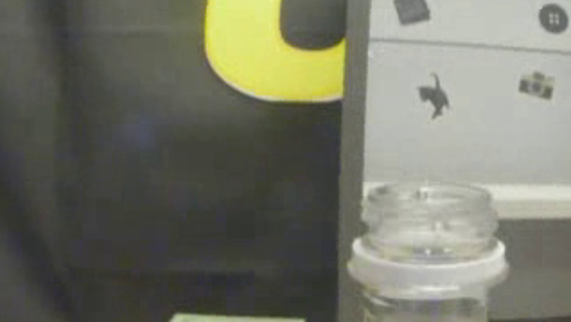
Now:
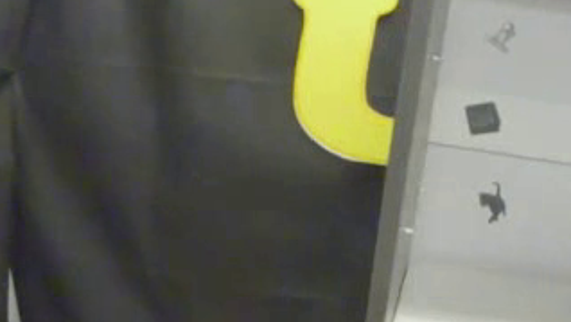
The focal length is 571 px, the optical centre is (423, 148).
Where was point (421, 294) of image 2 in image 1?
[381, 182]
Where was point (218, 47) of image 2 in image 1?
[123, 2]
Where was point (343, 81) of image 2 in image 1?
[257, 20]
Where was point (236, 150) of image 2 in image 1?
[145, 103]
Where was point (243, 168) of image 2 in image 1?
[154, 122]
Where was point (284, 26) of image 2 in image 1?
out of view
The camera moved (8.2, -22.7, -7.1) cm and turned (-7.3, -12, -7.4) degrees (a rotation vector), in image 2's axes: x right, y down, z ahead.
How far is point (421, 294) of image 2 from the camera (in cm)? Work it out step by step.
Same point in image 1: (381, 182)
Lens distortion: too large to triangulate
Depth ≈ 63.8 cm
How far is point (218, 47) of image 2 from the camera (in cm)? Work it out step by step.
Same point in image 1: (123, 2)
Lens distortion: too large to triangulate
Depth ≈ 90.4 cm
